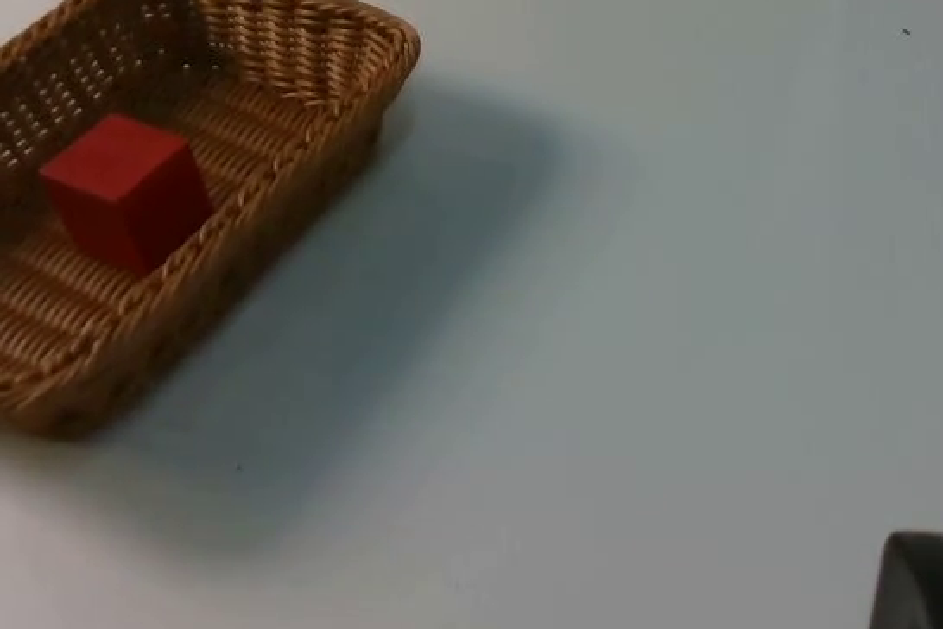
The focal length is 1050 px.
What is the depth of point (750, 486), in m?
0.444
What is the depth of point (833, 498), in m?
0.440
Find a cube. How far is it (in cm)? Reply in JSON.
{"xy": [126, 189], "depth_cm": 49.4}
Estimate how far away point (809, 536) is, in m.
0.427
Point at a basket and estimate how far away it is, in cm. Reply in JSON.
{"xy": [372, 92], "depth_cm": 53.8}
